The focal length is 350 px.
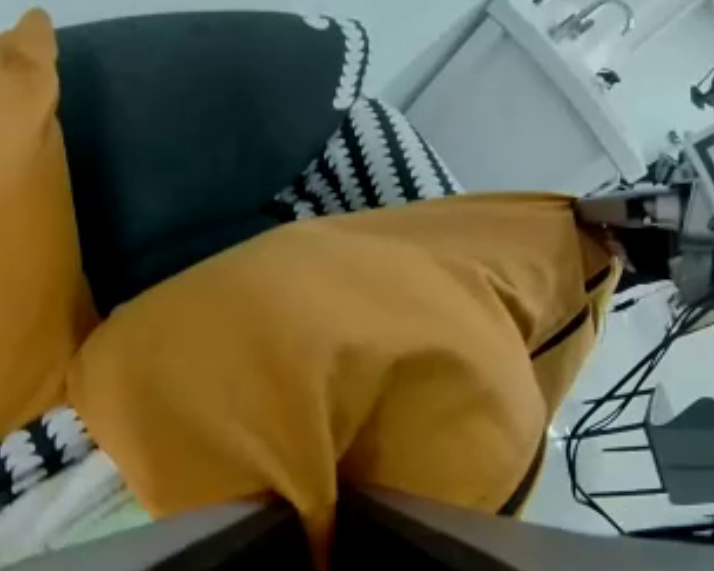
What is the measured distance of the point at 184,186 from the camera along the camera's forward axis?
0.411m

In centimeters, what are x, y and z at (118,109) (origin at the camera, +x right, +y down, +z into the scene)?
(-22.0, -17.5, 27.7)

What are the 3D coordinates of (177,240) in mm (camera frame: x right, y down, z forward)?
(-262, -70, 479)

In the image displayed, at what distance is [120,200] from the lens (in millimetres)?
346

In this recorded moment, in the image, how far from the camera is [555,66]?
0.686m

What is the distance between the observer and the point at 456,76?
834 mm

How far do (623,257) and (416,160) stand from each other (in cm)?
34.5

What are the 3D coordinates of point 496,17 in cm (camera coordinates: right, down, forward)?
(32.9, -60.6, 70.0)

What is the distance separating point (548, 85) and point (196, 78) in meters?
0.753

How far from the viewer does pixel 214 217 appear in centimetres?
51.4

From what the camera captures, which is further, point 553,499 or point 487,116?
point 553,499

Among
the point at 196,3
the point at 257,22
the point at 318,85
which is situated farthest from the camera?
the point at 318,85

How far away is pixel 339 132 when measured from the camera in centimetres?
57.4

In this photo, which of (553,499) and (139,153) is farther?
(553,499)

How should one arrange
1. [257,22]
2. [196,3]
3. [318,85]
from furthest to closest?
1. [318,85]
2. [257,22]
3. [196,3]

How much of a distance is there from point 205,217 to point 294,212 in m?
0.181

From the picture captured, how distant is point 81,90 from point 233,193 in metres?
0.271

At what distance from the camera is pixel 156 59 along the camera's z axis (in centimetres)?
28.8

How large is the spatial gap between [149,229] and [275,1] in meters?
0.338

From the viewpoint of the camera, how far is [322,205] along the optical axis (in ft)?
2.146

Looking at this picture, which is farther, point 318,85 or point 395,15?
point 395,15

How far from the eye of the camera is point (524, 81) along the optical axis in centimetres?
75.0

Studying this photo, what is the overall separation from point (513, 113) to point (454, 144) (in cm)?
17.7
